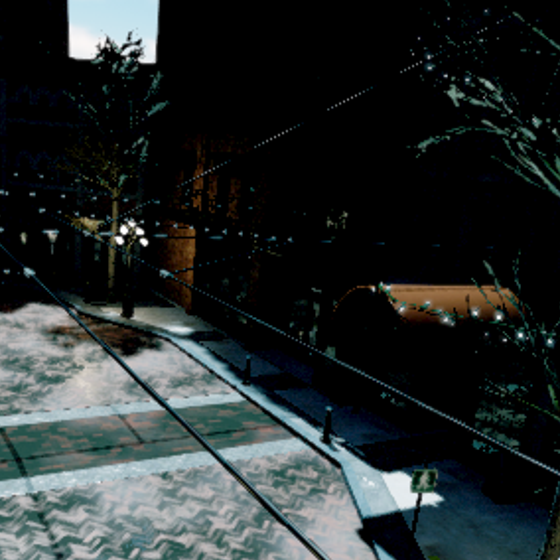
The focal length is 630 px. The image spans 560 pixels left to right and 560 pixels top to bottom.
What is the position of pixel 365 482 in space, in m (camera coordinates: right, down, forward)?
(1.76, 4.27, 12.84)

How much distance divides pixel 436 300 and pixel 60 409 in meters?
9.34

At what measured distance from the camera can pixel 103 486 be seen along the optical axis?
38.1 ft

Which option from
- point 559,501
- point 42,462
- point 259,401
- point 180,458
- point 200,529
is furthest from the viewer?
point 259,401

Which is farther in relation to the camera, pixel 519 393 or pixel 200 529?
pixel 519 393

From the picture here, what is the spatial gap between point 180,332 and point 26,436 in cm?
974

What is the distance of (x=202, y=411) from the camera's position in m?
15.9

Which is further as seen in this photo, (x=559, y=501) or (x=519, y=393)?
(x=519, y=393)

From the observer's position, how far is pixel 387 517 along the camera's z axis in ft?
37.8

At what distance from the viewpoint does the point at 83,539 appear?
9.87 meters

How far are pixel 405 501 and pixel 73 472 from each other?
6.61m

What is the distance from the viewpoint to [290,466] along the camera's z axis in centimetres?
1345

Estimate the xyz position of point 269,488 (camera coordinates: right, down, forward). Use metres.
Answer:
(-0.24, 4.27, 12.36)

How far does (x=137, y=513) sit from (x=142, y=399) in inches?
220

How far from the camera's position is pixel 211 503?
37.7 ft

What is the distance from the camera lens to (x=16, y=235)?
30.4 meters

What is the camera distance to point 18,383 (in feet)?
53.4

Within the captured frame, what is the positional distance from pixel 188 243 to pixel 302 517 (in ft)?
52.8

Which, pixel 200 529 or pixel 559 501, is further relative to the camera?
pixel 200 529

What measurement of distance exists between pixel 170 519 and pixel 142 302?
54.6 feet

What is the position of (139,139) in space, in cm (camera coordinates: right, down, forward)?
(-626, -597, 2823)

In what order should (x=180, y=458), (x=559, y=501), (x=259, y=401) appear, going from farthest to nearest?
(x=259, y=401)
(x=180, y=458)
(x=559, y=501)

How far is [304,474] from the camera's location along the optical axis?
518 inches
